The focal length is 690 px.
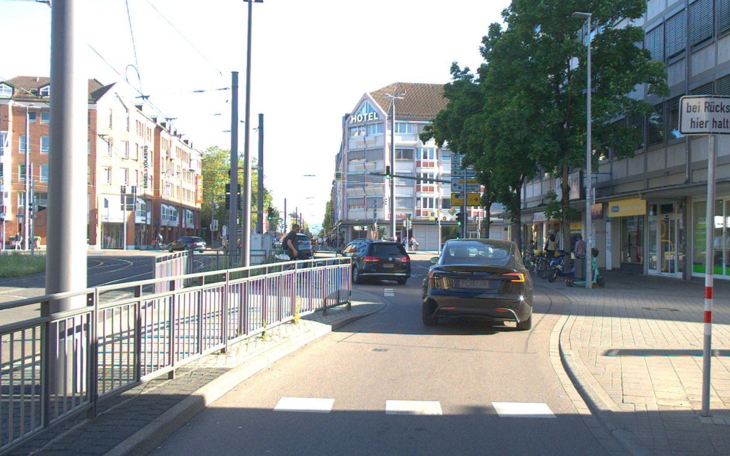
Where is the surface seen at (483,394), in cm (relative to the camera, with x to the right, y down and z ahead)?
(117, 157, 685)

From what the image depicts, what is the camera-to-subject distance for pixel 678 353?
9.28m

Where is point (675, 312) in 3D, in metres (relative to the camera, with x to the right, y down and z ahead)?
(6.67, 1.73, 14.75)

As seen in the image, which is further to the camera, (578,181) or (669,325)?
(578,181)

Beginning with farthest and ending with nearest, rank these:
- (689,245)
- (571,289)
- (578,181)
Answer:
(578,181)
(689,245)
(571,289)

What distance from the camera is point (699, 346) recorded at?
9970 mm

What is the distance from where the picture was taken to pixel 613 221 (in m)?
32.9

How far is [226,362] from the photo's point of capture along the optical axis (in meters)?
7.71

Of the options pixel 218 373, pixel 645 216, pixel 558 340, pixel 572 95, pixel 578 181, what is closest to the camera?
pixel 218 373

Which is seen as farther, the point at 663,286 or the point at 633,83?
the point at 633,83

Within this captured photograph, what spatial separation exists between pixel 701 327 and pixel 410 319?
516 cm

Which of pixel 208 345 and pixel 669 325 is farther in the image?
pixel 669 325

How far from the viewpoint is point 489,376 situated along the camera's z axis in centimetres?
771

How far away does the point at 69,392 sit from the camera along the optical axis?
488 centimetres

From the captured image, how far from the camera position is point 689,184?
2229cm

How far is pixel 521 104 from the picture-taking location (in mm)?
24787

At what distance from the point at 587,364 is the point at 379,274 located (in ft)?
44.1

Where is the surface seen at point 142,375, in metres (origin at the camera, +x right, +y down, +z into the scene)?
(-2.15, 1.37, 6.75)

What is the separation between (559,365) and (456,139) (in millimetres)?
27055

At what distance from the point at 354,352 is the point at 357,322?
267 cm

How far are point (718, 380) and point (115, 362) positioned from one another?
6.17 m

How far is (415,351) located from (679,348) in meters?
3.86

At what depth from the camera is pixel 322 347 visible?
9.47 m
